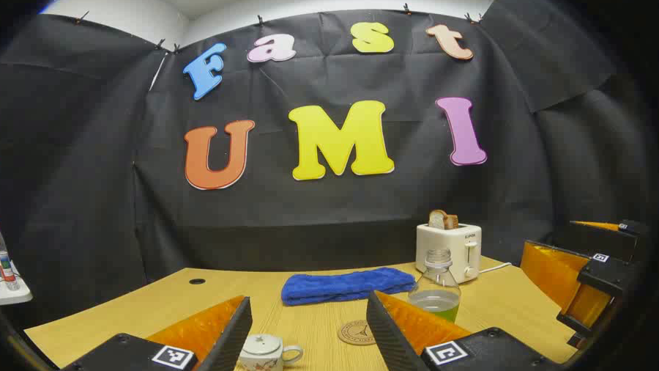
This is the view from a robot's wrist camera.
Input: Pixel 129,238 — depth? (Unit: mm)
Output: around 665 mm
Input: So how far away from us is pixel 370,193 in this picture? (Unit: mm)
Output: around 738 mm
Input: What is the Euclidean distance between the blue towel @ 346,284 and pixel 365,268? (Unit: mm)
Output: around 215 mm
